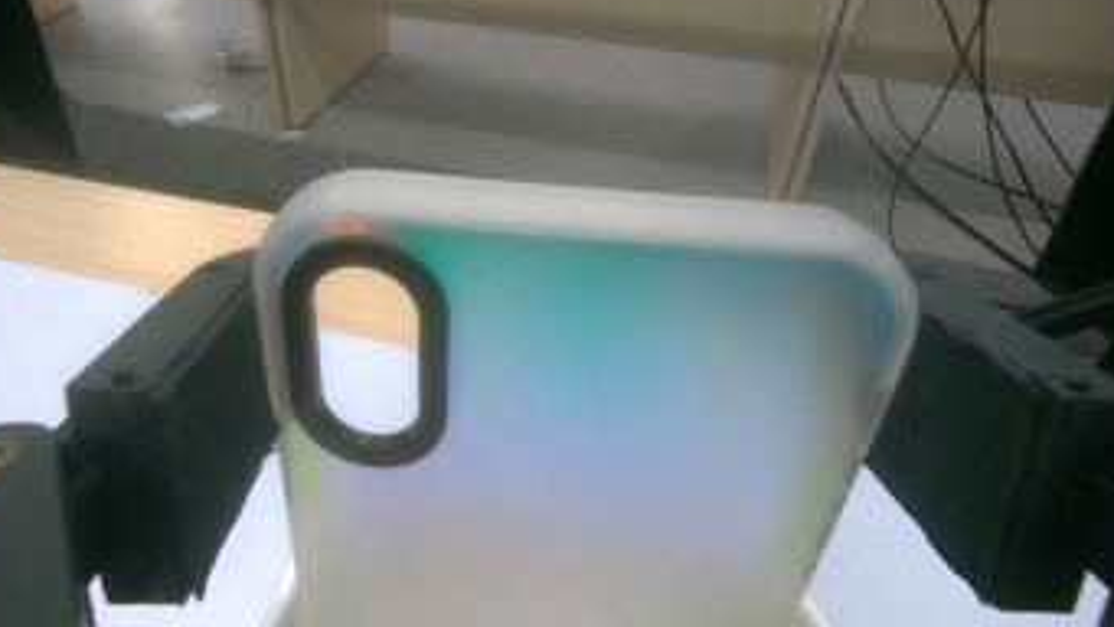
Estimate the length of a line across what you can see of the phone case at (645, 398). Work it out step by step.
Real size ≈ 6.8 cm
Opposite edges: (272, 398), (886, 398)
Size in the image = 886 − 272 = 614 px
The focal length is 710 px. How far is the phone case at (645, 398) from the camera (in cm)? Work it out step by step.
Depth = focal length × real size / size in the image = 710 × 6.8 / 614 = 7.9 cm
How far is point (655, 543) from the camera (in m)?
0.089
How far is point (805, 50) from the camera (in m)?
1.398
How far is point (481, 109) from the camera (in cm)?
190.8
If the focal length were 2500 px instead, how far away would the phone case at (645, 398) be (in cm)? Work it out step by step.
Depth = focal length × real size / size in the image = 2500 × 6.8 / 614 = 27.7 cm
